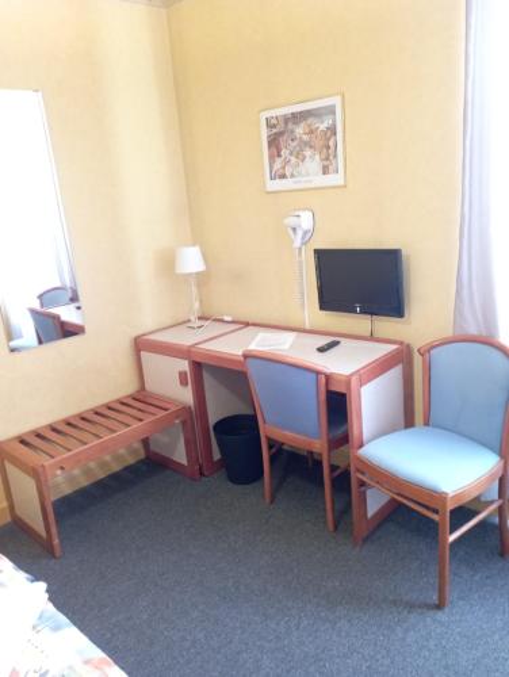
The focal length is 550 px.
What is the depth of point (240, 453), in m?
2.857
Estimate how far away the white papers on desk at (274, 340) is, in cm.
277.1
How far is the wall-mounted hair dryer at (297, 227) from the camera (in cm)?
273.2
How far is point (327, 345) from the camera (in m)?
2.570
